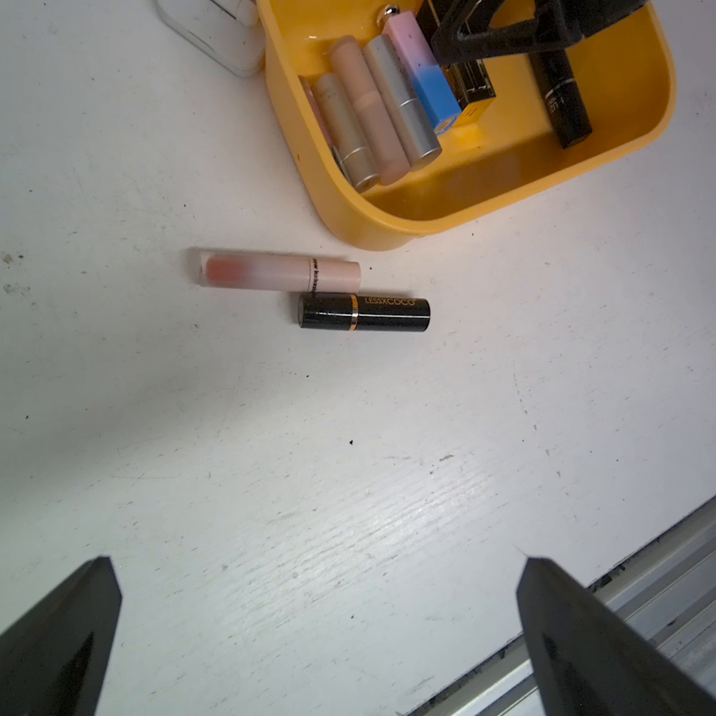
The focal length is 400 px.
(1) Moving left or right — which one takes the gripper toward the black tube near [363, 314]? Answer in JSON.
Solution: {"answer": "right"}
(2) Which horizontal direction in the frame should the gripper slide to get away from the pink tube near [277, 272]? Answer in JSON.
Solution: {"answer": "right"}
